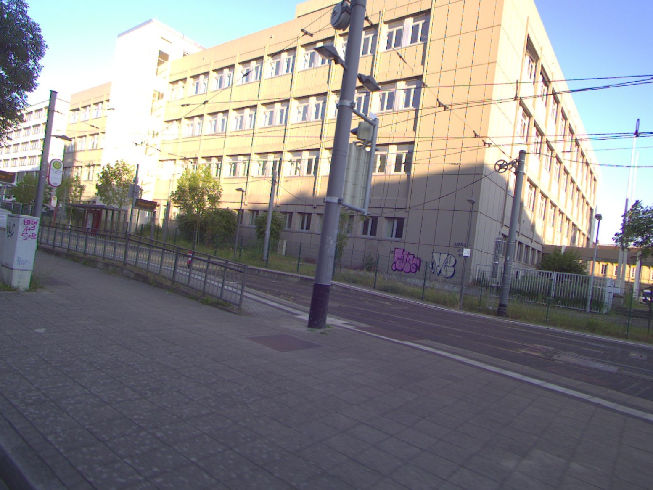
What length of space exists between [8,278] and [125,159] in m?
47.5

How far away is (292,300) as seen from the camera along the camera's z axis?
12.7 meters

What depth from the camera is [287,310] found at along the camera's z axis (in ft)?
32.7

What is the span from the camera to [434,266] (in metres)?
27.4

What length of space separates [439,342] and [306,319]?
9.35 ft

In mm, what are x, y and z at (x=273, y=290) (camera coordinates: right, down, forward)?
(-1932, 1612, 15296)

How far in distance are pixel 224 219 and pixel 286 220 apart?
23.0 ft

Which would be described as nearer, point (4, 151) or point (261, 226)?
point (4, 151)

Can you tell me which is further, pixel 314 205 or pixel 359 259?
pixel 314 205

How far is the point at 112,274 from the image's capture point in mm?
12482

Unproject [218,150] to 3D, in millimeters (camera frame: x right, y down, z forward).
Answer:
(-11142, -9380, 43878)

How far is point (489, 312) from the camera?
17508mm

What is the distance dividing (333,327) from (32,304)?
209 inches

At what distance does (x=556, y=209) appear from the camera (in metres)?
44.5

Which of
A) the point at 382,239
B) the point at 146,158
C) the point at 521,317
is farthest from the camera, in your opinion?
the point at 146,158

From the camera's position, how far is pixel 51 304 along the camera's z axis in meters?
7.50

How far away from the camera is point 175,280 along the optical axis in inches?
420

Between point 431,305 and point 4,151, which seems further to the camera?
point 431,305

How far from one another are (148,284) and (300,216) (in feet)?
82.4

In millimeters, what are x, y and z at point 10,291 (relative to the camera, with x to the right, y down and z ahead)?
(-5815, 830, 7855)

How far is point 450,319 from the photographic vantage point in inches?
510

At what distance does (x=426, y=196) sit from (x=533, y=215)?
48.4ft

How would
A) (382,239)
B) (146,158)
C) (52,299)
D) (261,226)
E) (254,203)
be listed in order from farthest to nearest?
(146,158) > (254,203) > (261,226) > (382,239) > (52,299)
